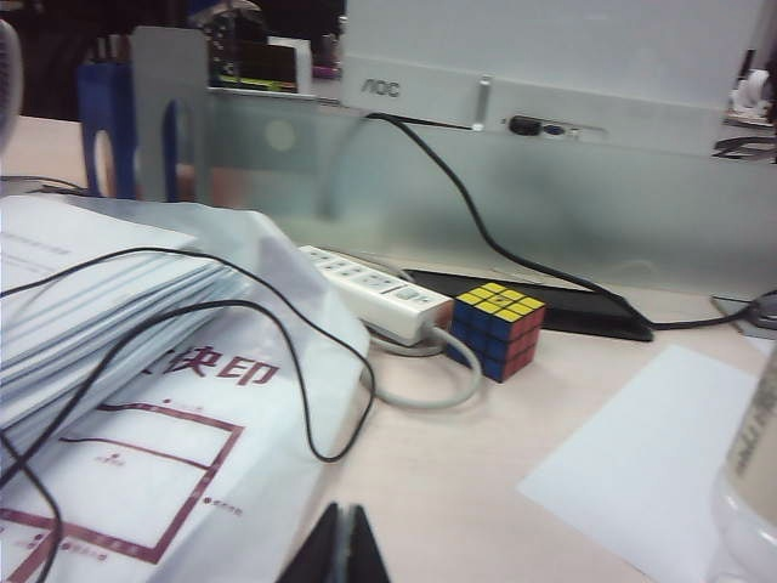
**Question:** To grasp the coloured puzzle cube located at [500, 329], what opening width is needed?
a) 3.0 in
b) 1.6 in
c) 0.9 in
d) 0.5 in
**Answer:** a

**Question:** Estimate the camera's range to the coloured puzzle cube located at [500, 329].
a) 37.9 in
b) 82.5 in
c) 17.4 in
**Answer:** c

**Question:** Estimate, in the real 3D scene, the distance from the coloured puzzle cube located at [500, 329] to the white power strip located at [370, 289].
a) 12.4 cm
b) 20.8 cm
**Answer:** a

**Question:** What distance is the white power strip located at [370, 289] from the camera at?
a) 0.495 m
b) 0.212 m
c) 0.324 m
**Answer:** a

